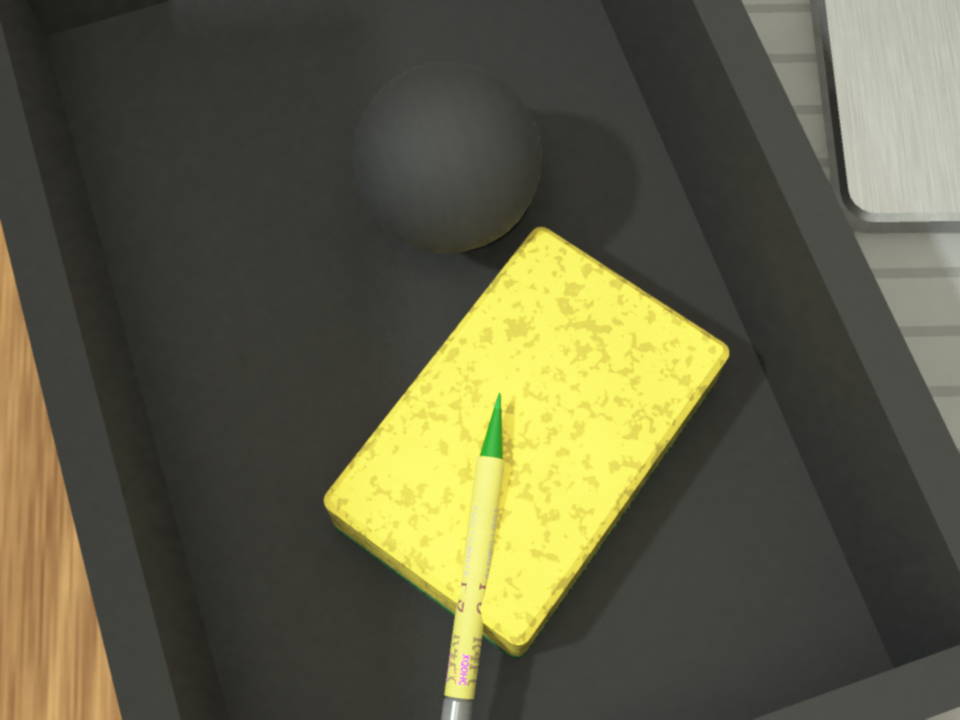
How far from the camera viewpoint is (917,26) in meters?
0.432

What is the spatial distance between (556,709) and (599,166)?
0.166 m

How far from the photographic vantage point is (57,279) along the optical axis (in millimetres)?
334

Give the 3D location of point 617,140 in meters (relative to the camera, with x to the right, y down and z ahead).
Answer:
(0.043, -0.069, 0.428)

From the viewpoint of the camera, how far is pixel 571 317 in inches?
14.78

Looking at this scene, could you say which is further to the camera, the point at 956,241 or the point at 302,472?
the point at 956,241

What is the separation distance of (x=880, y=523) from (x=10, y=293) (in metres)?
0.263

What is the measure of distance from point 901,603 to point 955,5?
0.656 feet

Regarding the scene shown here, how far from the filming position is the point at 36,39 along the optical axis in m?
0.418

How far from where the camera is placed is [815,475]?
385mm

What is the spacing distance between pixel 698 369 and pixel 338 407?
4.15 inches

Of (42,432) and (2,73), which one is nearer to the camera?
(2,73)

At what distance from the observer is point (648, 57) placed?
0.415m

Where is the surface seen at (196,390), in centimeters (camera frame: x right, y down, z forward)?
(-8.3, 0.9, 40.0)

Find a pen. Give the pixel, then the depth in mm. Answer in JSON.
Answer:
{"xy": [475, 572], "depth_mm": 349}

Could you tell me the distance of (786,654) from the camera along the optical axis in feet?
1.223

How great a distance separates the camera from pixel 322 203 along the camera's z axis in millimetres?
421

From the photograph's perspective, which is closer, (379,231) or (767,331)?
(767,331)
